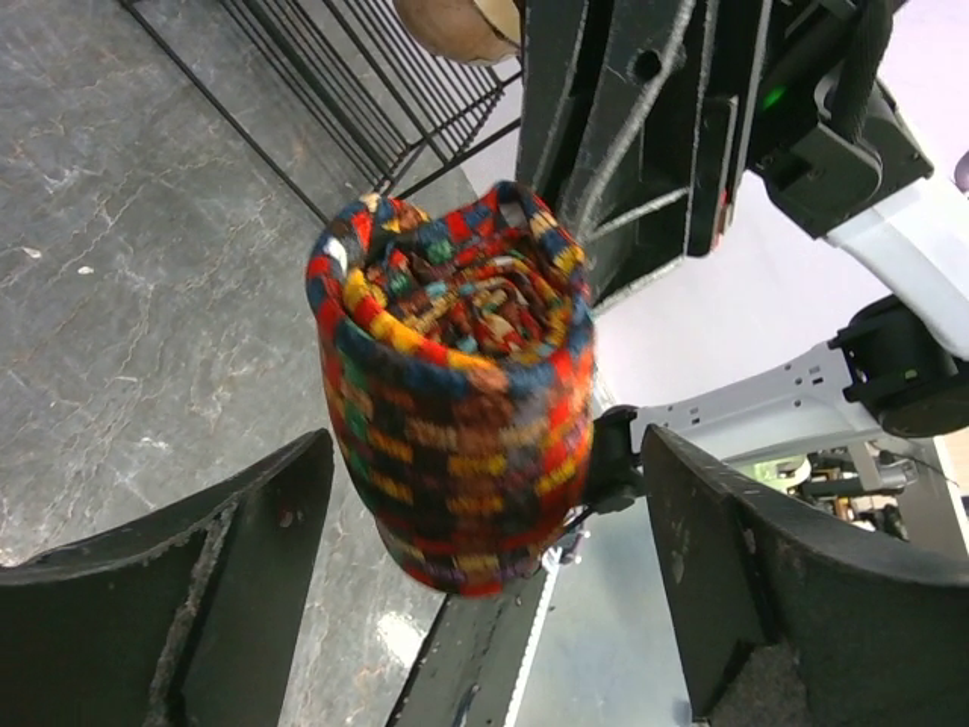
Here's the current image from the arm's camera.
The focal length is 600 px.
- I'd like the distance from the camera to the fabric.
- 12.7cm.
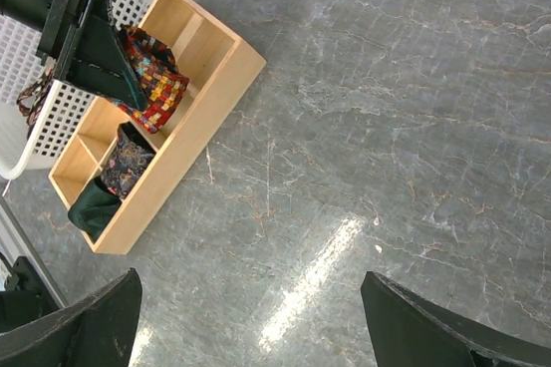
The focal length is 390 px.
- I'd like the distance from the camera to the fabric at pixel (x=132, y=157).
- 45.3cm.
